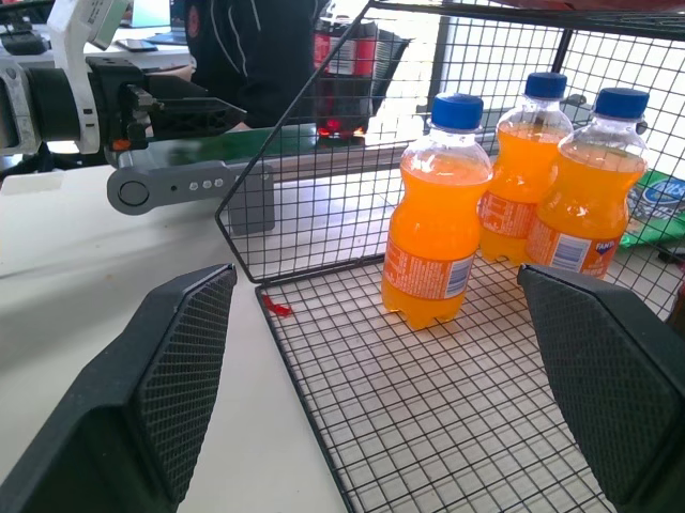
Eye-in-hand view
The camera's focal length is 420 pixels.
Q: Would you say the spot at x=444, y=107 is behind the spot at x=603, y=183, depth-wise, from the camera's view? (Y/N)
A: N
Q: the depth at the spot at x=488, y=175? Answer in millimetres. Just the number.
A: 258
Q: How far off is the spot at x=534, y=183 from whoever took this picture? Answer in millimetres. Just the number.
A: 330
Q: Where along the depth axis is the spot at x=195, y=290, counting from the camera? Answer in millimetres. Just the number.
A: 76
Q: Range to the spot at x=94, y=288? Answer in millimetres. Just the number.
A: 337
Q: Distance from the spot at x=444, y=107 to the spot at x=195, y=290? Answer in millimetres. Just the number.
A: 211
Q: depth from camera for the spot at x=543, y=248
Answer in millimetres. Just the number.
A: 316
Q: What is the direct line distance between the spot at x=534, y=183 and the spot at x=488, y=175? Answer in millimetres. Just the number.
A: 96
